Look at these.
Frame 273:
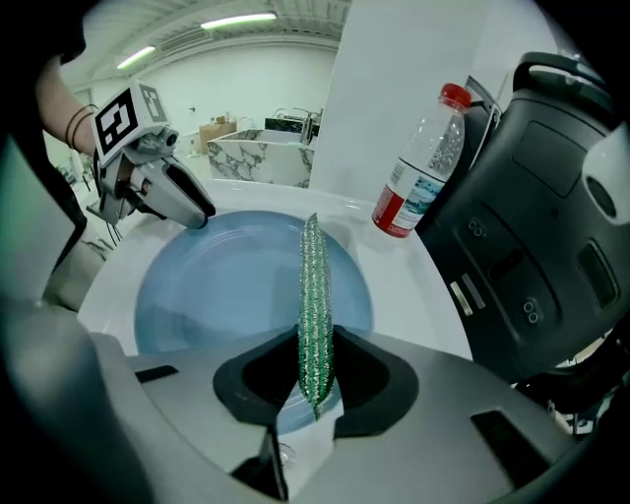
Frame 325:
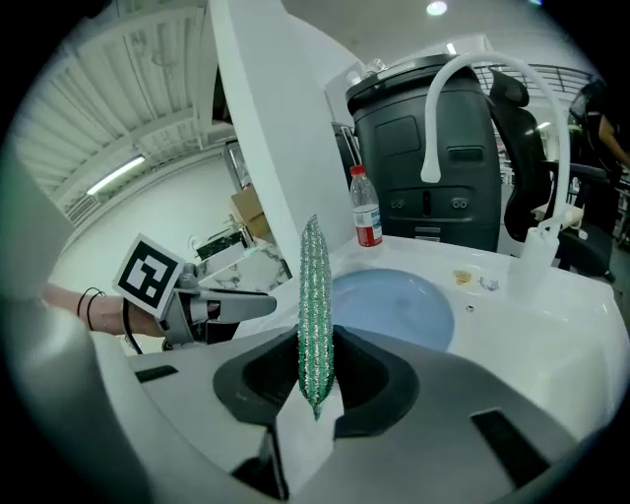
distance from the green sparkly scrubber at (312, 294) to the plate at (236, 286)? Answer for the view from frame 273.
11.2 centimeters.
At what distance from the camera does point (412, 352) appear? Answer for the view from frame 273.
12.8 centimeters.
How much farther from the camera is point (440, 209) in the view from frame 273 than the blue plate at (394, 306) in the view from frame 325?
12.8 centimeters.
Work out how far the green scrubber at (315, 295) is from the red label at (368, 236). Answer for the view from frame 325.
28.3 centimeters.
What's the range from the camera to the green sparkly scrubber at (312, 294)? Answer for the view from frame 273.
9.9 centimeters.
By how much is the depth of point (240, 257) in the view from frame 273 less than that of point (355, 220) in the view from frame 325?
16.0 centimeters.
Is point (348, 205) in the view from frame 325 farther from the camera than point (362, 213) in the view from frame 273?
Yes.
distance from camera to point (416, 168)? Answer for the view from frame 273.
12.6 centimeters.
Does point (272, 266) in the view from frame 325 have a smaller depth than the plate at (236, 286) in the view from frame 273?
No.
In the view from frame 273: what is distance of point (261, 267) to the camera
18.4 centimeters.
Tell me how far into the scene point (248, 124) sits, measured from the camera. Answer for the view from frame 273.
251.4 centimeters.
